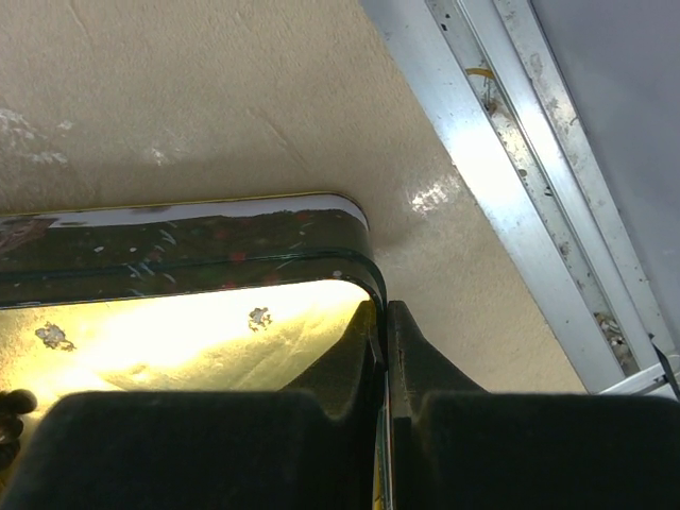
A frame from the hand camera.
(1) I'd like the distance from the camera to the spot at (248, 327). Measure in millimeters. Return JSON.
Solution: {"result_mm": 181}
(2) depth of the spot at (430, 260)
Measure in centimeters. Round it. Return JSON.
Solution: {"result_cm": 18}
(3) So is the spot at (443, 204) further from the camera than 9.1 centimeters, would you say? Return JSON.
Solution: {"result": true}
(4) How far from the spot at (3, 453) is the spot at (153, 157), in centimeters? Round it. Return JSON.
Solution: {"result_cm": 13}
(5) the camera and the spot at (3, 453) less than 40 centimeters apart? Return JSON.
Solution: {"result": true}
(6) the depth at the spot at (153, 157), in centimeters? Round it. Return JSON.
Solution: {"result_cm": 16}
